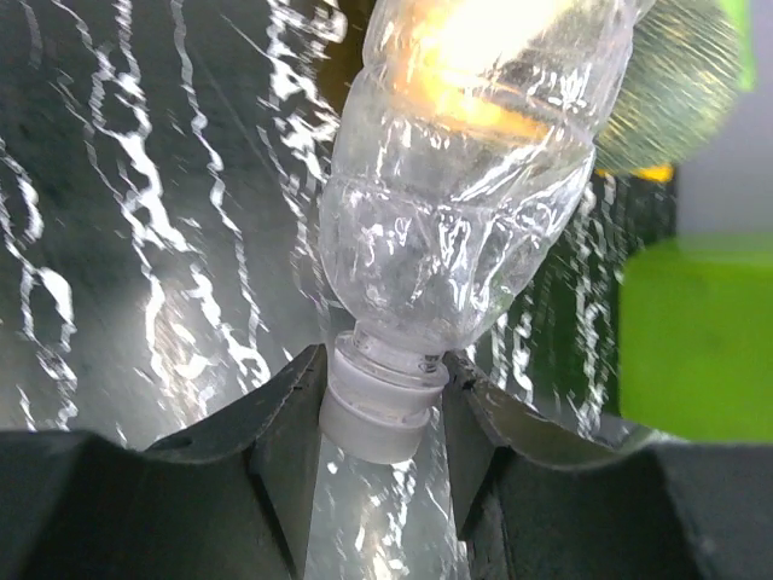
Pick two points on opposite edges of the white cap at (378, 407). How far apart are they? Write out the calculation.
Actual span ≈ 2.8 cm
Opposite edges: (324, 397), (429, 418)
Apparent span = √((429 - 324)² + (418 - 397)²) = 107 px
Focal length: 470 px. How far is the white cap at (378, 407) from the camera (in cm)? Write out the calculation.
Distance = focal length · actual span / apparent span = 470 · 2.8 / 107 = 12.3 cm
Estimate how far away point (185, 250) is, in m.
0.261
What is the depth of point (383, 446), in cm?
11.7
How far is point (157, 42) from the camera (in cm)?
24.0
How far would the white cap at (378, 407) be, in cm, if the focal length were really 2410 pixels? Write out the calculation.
Distance = focal length · actual span / apparent span = 2410 · 2.8 / 107 = 63.1 cm
